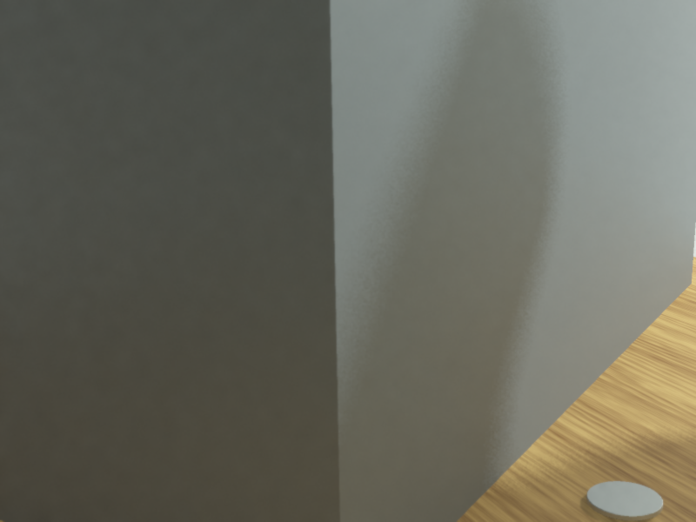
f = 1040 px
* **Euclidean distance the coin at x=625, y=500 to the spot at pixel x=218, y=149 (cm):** 19
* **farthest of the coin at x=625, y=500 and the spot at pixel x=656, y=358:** spot at pixel x=656, y=358
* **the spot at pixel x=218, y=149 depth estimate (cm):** 27
